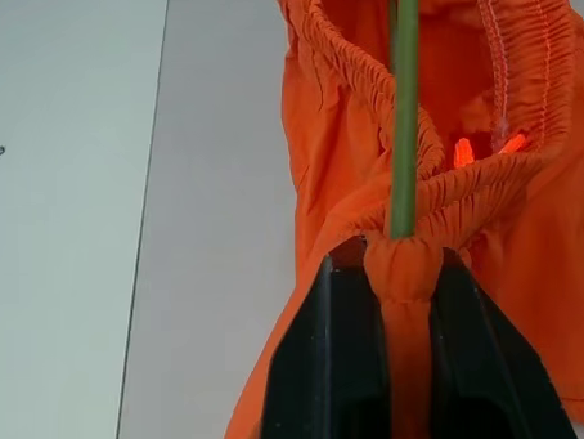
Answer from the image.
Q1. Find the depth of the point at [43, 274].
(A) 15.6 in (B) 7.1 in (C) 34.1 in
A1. A

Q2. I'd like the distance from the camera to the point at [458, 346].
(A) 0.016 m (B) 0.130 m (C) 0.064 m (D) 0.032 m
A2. C

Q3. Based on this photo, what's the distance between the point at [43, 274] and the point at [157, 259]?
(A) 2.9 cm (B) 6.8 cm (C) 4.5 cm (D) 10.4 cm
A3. D

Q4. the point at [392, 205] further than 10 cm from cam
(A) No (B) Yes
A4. A

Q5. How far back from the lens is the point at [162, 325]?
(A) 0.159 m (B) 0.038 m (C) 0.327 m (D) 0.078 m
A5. C

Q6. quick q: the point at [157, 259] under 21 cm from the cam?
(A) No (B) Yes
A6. A

